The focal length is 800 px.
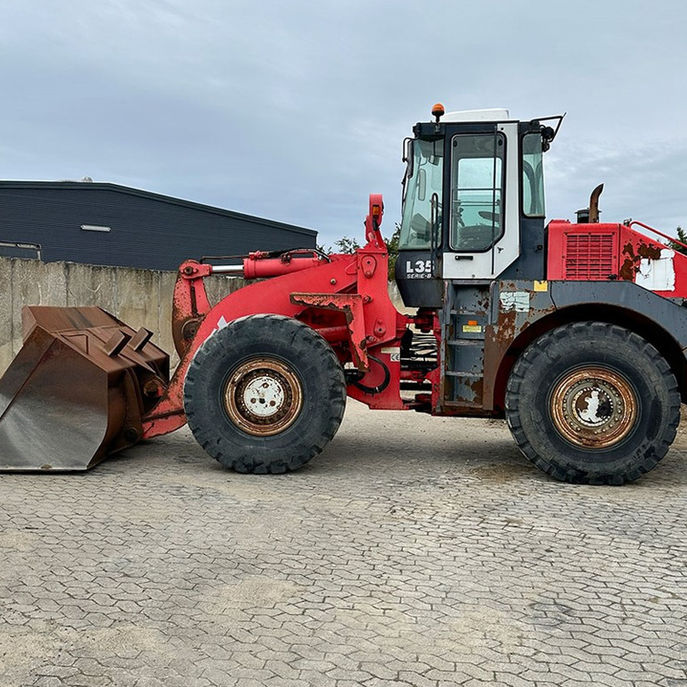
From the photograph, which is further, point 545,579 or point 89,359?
point 89,359

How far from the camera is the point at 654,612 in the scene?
3.82m

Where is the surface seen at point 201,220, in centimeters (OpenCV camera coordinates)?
(-590, -515, 3329)

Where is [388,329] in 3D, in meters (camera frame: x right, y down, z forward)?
(0.41, -0.13, 7.16)

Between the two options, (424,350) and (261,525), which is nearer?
(261,525)

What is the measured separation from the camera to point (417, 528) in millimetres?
5198

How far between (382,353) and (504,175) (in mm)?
1921

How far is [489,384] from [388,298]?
1211mm

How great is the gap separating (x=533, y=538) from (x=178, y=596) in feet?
7.45

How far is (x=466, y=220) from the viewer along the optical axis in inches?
278

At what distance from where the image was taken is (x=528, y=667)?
3.24 m

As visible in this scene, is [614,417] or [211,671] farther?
[614,417]

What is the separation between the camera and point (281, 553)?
4.66m

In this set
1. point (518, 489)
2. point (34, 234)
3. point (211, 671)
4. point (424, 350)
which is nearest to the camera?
point (211, 671)

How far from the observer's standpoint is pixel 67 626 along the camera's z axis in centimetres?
357

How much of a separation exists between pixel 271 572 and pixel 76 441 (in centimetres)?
307

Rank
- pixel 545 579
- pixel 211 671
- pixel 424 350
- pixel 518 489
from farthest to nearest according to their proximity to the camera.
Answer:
pixel 424 350 > pixel 518 489 > pixel 545 579 > pixel 211 671

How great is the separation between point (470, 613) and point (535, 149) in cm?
454

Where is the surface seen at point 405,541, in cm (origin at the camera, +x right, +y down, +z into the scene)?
(39, 122, 492)

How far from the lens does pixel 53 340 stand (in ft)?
22.1

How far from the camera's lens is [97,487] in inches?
247

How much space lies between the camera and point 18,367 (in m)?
6.70

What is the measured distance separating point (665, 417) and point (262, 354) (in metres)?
3.35
